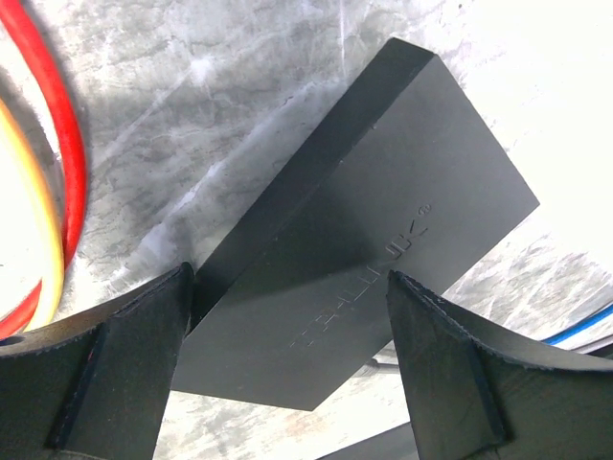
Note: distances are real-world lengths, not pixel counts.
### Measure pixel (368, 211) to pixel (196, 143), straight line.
about 64 millimeters

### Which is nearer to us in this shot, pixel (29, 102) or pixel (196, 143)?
pixel (29, 102)

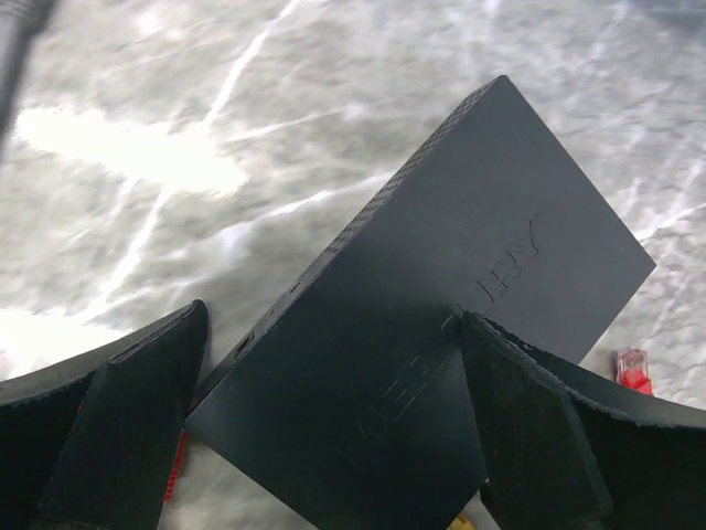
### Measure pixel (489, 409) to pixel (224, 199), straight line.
about 110 millimeters

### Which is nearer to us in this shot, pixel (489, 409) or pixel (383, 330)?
pixel (489, 409)

